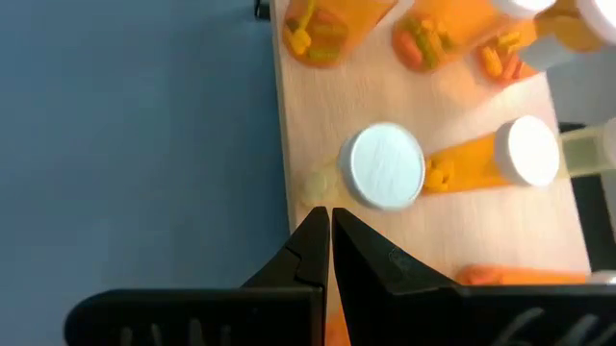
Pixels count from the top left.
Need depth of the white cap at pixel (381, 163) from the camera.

around 10.2 cm

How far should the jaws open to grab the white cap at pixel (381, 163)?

around 2.8 cm

